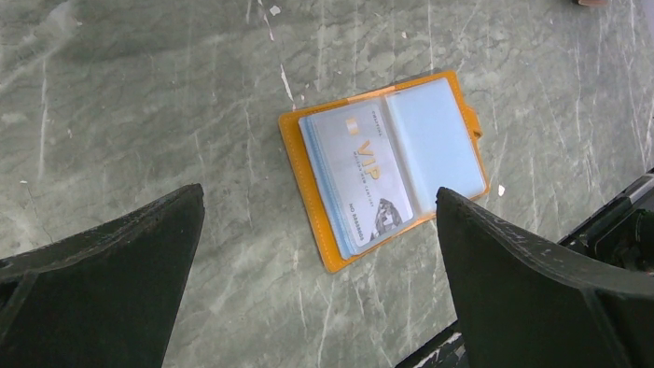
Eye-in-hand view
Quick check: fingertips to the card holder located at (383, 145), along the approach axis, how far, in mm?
Only counting the approach direction, the card holder located at (383, 145) is forward of the fingertip plane by 99 mm.

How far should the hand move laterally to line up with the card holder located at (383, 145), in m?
The lateral move that lines the hand up with the card holder located at (383, 145) is 0.039 m to the right.

